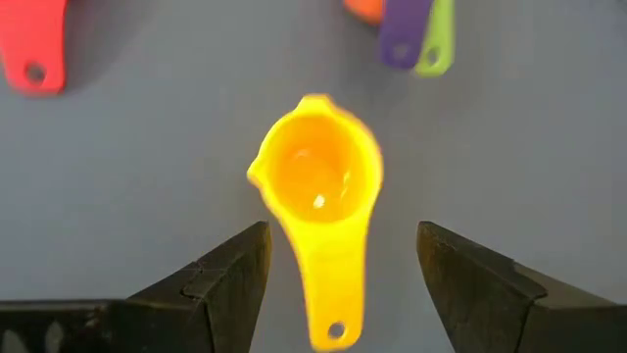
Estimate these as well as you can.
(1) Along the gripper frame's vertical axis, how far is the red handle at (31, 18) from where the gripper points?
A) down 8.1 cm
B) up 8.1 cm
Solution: B
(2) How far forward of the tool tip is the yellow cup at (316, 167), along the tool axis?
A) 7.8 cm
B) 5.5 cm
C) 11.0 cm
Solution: C
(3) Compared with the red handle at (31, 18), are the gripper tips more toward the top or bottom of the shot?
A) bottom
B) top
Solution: A
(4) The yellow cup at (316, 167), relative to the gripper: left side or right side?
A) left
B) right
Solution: A
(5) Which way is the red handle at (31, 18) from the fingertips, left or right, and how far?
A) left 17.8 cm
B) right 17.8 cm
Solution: A
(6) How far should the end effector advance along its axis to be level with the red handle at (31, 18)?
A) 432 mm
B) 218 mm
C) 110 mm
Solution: C
